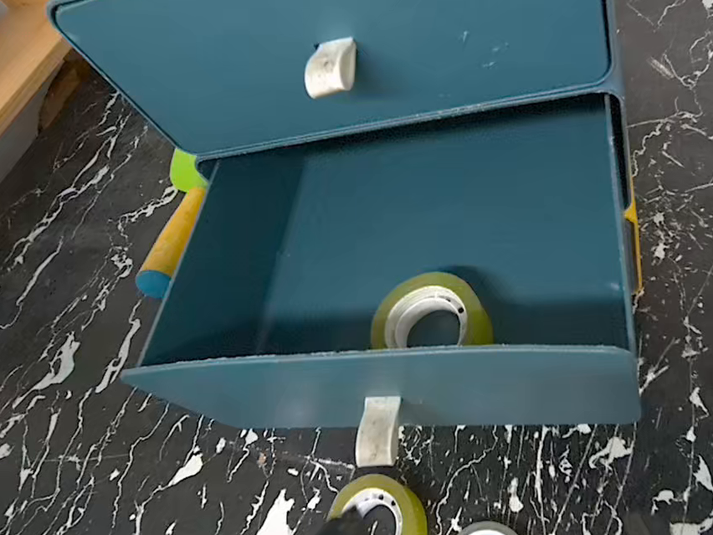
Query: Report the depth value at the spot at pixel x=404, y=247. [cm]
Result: 29 cm
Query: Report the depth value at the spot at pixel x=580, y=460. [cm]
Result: 27 cm
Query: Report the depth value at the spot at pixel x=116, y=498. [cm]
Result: 40 cm
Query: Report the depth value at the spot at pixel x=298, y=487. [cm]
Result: 34 cm
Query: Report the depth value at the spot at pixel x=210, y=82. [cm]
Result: 23 cm
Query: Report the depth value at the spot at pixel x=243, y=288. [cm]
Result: 30 cm
